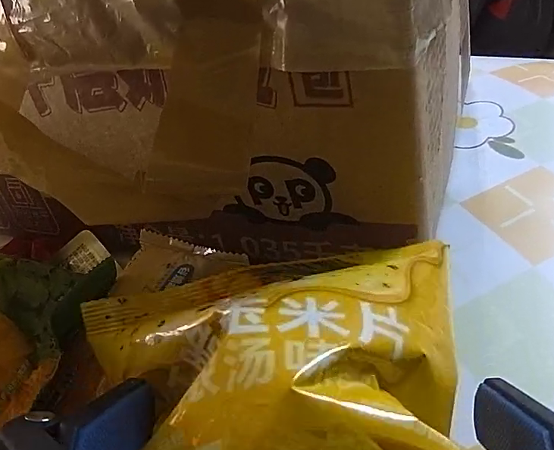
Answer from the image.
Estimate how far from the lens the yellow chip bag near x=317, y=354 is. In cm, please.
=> Estimated at 10.8cm.
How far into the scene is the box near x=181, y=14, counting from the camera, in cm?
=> Around 17.2cm.
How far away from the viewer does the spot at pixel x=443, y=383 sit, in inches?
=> Looks like 4.5in.
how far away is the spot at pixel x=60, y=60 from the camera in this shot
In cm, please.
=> The camera is 20.4cm from the spot at pixel x=60, y=60.
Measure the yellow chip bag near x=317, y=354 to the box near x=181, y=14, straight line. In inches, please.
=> The distance is about 4.7in.
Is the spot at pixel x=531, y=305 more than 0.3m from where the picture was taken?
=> no
